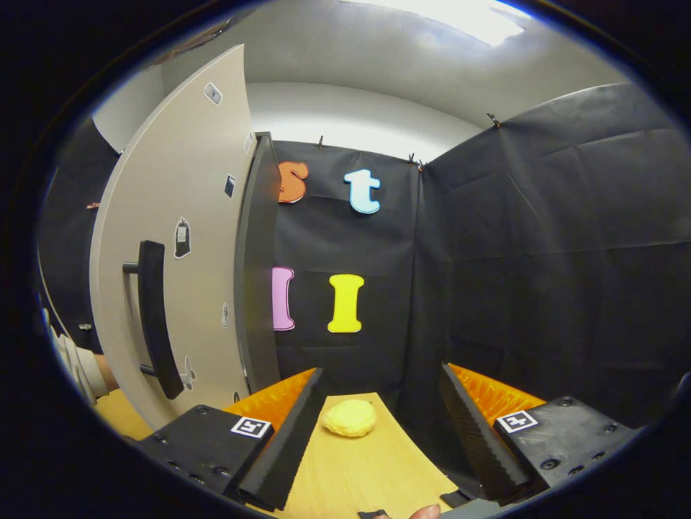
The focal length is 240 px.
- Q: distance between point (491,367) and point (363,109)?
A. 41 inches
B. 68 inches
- B. 68 inches
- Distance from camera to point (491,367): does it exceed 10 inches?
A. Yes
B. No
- A. Yes
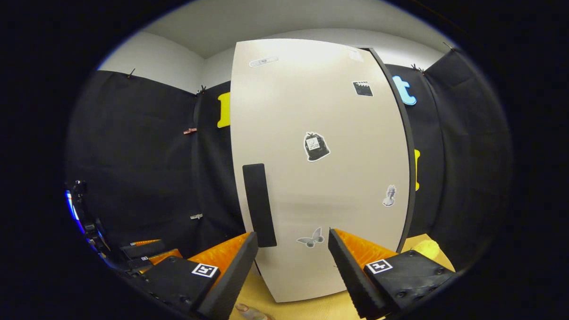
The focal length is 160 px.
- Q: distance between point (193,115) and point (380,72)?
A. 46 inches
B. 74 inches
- A. 46 inches
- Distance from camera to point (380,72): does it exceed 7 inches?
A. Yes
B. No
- A. Yes
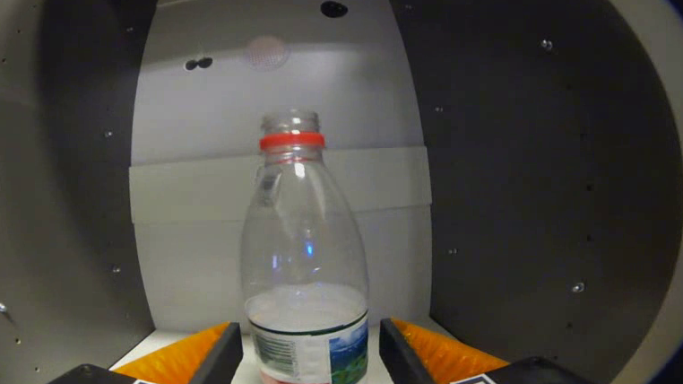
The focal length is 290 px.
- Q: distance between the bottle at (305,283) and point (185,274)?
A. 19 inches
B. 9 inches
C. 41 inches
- B. 9 inches
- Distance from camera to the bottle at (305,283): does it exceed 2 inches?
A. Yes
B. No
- A. Yes
